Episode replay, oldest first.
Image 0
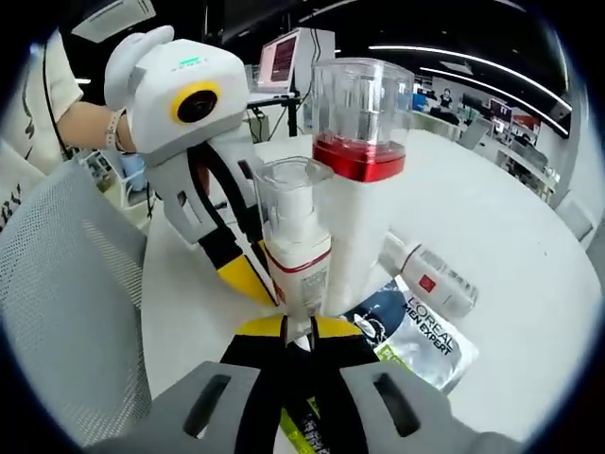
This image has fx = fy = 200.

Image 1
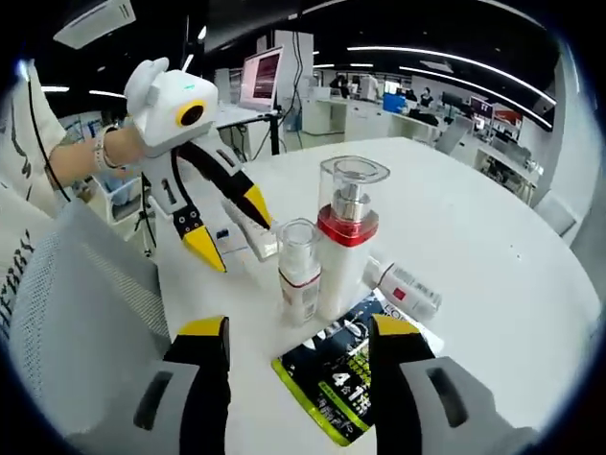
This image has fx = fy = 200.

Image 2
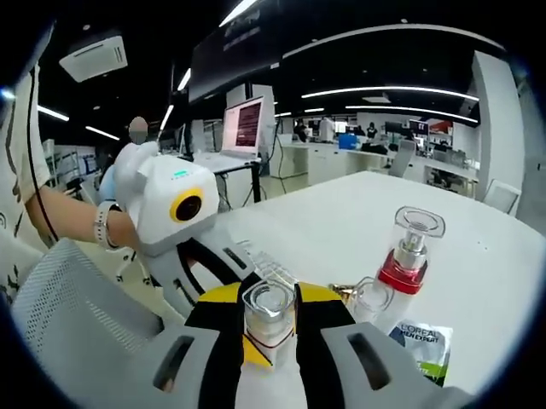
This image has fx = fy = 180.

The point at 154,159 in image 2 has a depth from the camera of 11.5 centimeters.
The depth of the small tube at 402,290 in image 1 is 20.9 centimeters.
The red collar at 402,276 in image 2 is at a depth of 9.0 centimeters.
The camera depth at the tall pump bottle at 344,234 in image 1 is 12.9 centimeters.
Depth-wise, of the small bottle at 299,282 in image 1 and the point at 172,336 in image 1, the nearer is the small bottle at 299,282 in image 1.
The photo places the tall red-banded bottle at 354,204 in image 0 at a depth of 8.3 centimeters.
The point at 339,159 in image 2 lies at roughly 242.5 centimeters from the camera.
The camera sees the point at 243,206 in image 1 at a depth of 20.4 centimeters.
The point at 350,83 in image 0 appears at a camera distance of 6.0 centimeters.
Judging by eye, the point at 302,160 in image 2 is 369.2 centimeters from the camera.
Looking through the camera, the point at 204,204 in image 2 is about 13.0 centimeters away.
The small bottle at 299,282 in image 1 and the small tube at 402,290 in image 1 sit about 13.6 centimeters from each other.
